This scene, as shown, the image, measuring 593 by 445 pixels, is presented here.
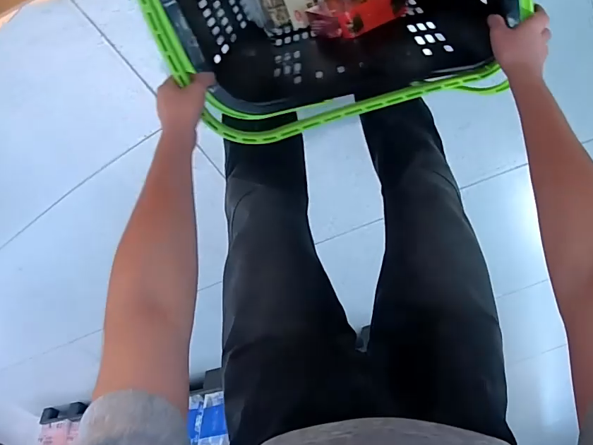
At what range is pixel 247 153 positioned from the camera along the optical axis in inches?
31.03

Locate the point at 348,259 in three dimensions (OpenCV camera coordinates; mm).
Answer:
(165, 113, 1358)

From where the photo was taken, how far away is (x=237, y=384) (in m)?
0.50

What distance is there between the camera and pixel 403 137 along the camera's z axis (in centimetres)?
71.9

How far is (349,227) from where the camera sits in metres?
1.30

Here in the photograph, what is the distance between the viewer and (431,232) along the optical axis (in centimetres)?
59.6

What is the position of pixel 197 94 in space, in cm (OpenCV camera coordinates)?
(-11.9, -16.3, 51.9)

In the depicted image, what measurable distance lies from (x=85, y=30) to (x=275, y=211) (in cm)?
72.9

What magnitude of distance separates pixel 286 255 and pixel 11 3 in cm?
61.7

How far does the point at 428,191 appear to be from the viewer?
63.9 cm

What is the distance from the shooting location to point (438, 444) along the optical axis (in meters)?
0.40

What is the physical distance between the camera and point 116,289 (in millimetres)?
341

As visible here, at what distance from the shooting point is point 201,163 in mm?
1188

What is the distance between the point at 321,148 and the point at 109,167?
64.0 centimetres

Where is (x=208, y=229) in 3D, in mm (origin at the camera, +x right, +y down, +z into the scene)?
(-243, 19, 1188)
